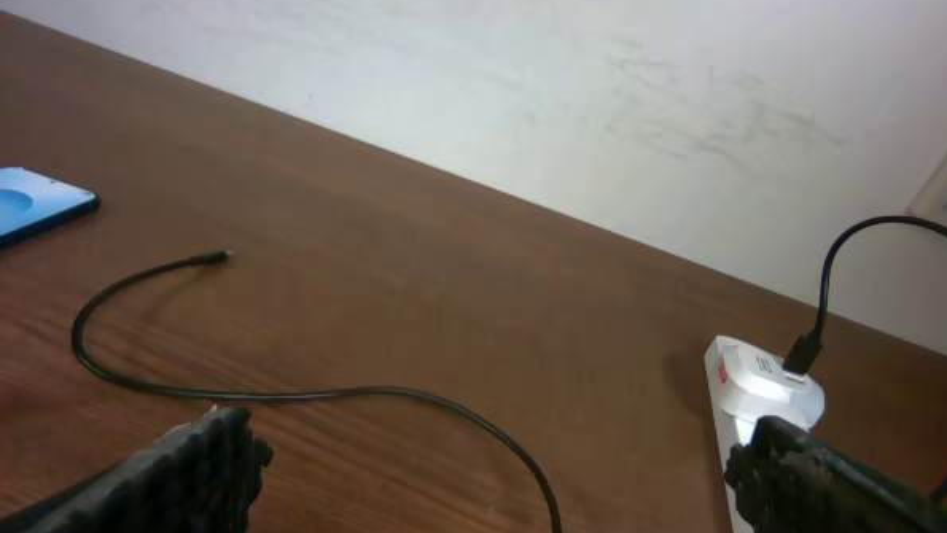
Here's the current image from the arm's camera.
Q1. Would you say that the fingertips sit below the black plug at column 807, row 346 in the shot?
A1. Yes.

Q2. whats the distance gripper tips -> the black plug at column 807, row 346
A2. 13.1 inches.

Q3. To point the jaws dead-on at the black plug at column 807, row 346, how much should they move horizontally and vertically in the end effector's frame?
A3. Right 8.1 inches, then down 5.4 inches.

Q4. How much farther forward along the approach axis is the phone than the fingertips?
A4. 10.7 inches.

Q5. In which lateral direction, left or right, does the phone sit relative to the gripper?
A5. Left.

